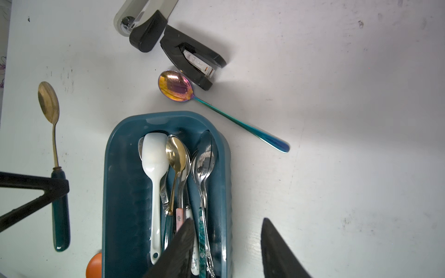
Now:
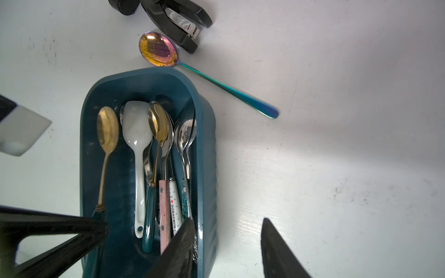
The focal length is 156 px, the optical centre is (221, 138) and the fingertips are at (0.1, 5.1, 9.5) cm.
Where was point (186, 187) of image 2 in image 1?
[203, 216]
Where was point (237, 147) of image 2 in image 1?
[250, 178]
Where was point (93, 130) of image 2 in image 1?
[115, 161]
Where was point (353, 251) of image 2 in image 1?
out of view
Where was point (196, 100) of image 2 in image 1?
[212, 134]
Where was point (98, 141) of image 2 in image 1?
[120, 171]
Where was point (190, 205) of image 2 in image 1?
[207, 234]
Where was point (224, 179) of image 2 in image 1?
[239, 208]
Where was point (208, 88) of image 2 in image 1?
[223, 122]
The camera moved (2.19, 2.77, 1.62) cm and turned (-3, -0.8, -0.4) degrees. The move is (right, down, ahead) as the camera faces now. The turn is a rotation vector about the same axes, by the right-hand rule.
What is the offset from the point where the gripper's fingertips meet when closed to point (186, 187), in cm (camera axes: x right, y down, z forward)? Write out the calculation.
Same point in image 1: (203, 216)
Lens distortion: small
Without the rotation = (203, 216) rotated by (3, 0.8, 0.4) degrees = (205, 206)
Shift in x = 205 − 186 = 19 px
Pixels from centre = 205 − 221 = -16 px
Depth = (focal length × move right − pixels from centre × move ahead) / shift = (156 × 2.19 − (-16) × 1.62) / 19 = (341.64 − (-25.92)) / 19 = 367.56 / 19 = 19.3 cm
Right of the camera ≈ -4.4 cm
Down from the camera ≈ 5.7 cm
Offset = (right, down, depth) − fingertips = (-4.4, 5.7, 19.3) − (0.1, 5.1, 9.5) = (-4.5, 0.6, 9.8) cm
Between the fingers? no
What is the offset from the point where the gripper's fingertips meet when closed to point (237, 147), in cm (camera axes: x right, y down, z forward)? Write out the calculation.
Same point in image 1: (250, 178)
Lens distortion: small, but non-square pixels can throw off triangulation
Depth by eye ≈ 19.0 cm
Right of the camera = (x − centre x) × depth / focal length = (237 − 221) × 19.0 / 156 = 1.9 cm
Down from the camera = (y − centre y) × depth / focal length = (147 − 138) × 19.0 / 156 = 1.1 cm
Offset = (right, down, depth) − fingertips = (1.9, 1.1, 19.0) − (0.1, 5.1, 9.5) = (1.8, -4.0, 9.5) cm
Between the fingers? no
